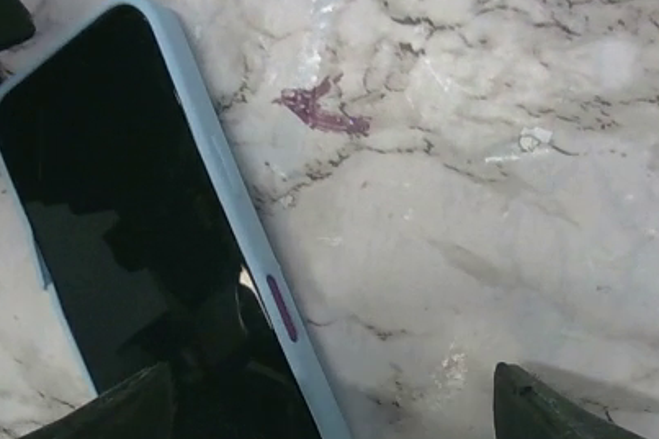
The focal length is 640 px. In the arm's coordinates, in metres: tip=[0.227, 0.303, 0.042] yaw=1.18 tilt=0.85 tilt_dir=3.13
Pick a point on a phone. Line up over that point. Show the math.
Phone: pixel (156, 256)
Spot straight below the gripper: (372, 360)
Gap right in the picture ≈ -0.060 m
Gap up in the picture ≈ 0.028 m
Picture right, in the arm's axes = (cos(yaw), sin(yaw)) = (cos(1.18), sin(1.18)) = (0.381, 0.925)
Picture up, in the arm's axes = (-sin(yaw), cos(yaw)) = (-0.925, 0.381)
Move = gap right × picture right + gap up × picture up = -0.060 × (0.381, 0.925) + 0.028 × (-0.925, 0.381) = (-0.049, -0.045) m
Target = tip + move = (0.227, 0.303) + (-0.049, -0.045) = (0.178, 0.258) m
Distance to move = √((-0.049)² + (-0.045)²) = 0.067 m
Already lined up (within 0.02 m)? 0.067 ≥ 0.02, so no
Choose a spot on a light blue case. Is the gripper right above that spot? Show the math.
Light blue case: pixel (192, 92)
Spot straight below the gripper: (372, 360)
Gap right in the picture ≈ -0.047 m
Gap up in the picture ≈ 0.072 m
Picture right, in the arm's axes = (cos(yaw), sin(yaw)) = (cos(1.18), sin(1.18)) = (0.381, 0.925)
Picture up, in the arm's axes = (-sin(yaw), cos(yaw)) = (-0.925, 0.381)
Move = gap right × picture right + gap up × picture up = -0.047 × (0.381, 0.925) + 0.072 × (-0.925, 0.381) = (-0.085, -0.016) m
Target = tip + move = (0.227, 0.303) + (-0.085, -0.016) = (0.142, 0.287) m
Distance to move = √((-0.085)² + (-0.016)²) = 0.086 m
Lined up (within 0.02 m)? 0.086 ≥ 0.02, so no
